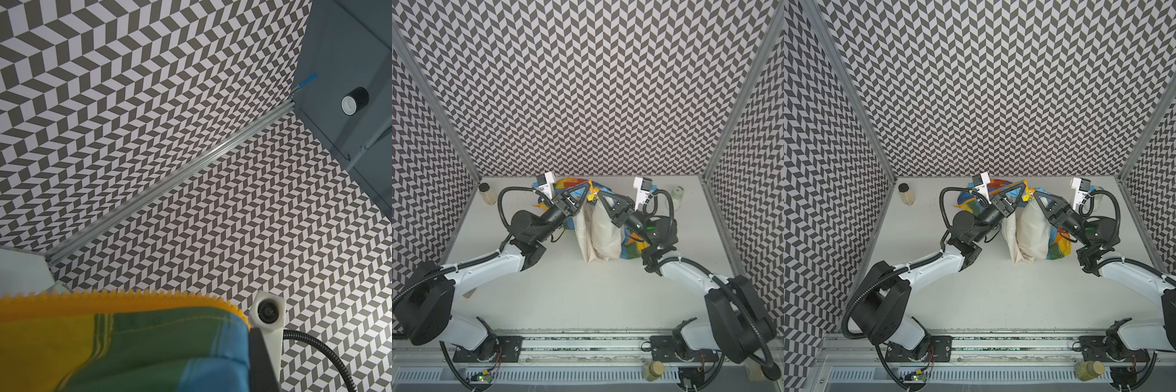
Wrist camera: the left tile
Question: In this picture, how far from the camera is pixel x=39, y=99 (cm)?
Answer: Close to 42.8 centimeters.

Question: Which one is deeper in the image, pixel x=12, y=50 or pixel x=263, y=369?
Answer: The farther one is pixel x=12, y=50.

Question: depth check: pixel x=155, y=21 vs pixel x=55, y=217, which is farther
Answer: It would be pixel x=55, y=217.

